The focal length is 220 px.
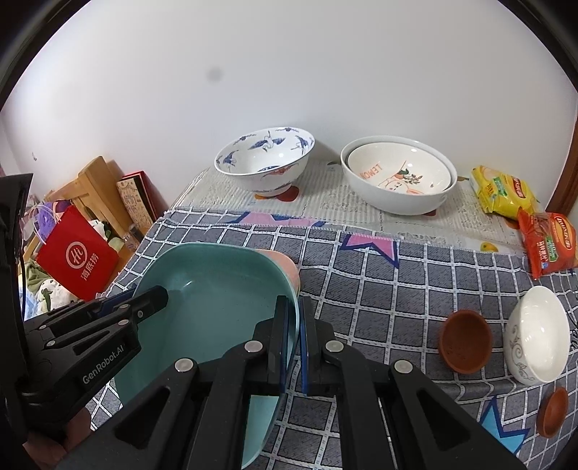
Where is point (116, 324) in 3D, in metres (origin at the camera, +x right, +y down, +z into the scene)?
(-0.099, 0.044, 0.090)

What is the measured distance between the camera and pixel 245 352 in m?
0.074

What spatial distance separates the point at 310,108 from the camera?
37.7 cm

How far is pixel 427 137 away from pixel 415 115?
0.055 meters

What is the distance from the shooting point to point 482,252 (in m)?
0.240

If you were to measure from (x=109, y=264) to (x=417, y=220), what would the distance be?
34.68 inches

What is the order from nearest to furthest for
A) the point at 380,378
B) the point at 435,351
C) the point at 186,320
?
the point at 380,378, the point at 186,320, the point at 435,351

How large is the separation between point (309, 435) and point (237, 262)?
180mm

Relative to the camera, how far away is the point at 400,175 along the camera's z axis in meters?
0.366

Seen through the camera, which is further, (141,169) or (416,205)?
(141,169)

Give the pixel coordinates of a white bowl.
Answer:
[538,332]

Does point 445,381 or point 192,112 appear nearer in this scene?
point 445,381

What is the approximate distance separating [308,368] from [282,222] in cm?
27.5

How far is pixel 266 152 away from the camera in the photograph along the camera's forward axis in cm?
43.7

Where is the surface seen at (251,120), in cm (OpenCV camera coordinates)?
(-9.1, -27.2, 42.3)

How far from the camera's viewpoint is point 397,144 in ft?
1.190

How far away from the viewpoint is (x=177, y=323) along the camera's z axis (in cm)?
15.2

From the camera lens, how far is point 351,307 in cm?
24.0
